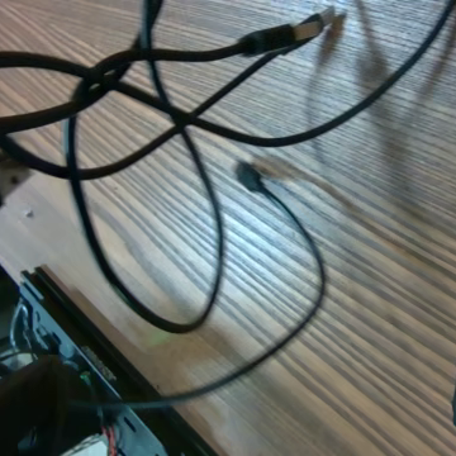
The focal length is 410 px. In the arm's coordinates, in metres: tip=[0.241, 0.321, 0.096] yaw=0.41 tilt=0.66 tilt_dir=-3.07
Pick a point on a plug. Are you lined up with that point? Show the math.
Plug: pixel (290, 34)
Going straight down, the gripper lands at: (413, 263)
Error right in the image ≈ -0.059 m
Error up in the image ≈ 0.099 m
Image right, in the arm's axes = (cos(yaw), sin(yaw)) = (cos(0.41), sin(0.41)) = (0.917, 0.399)
Image up, in the arm's axes = (-sin(yaw), cos(yaw)) = (-0.399, 0.917)
Move = error right × image right + error up × image up = -0.059 × (0.917, 0.399) + 0.099 × (-0.399, 0.917) = (-0.094, 0.067) m
Goal = tip + move = (0.241, 0.321) + (-0.094, 0.067) = (0.147, 0.388) m
Distance to move = √((-0.094)² + 0.067²) = 0.115 m
Lined up (within 0.02 m)? 0.115 ≥ 0.02, so no
